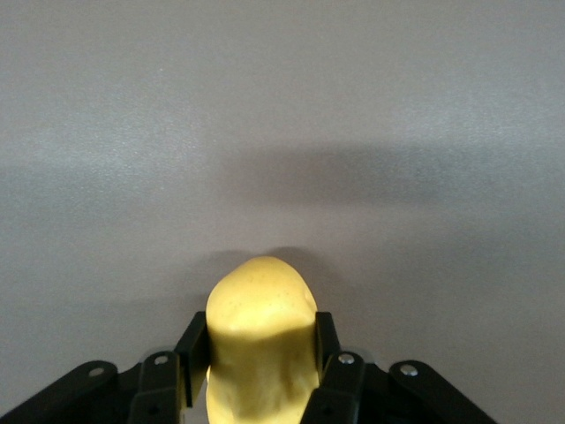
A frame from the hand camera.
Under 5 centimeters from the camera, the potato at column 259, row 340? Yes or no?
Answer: No
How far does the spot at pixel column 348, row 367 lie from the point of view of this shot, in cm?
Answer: Around 11 centimeters
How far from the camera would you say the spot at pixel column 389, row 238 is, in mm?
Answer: Around 178 millimeters
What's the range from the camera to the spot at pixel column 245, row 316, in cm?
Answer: Around 13 centimeters
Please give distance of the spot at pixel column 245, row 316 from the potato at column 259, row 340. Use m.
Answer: Around 0.01 meters
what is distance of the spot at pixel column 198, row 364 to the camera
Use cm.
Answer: Around 13 centimeters
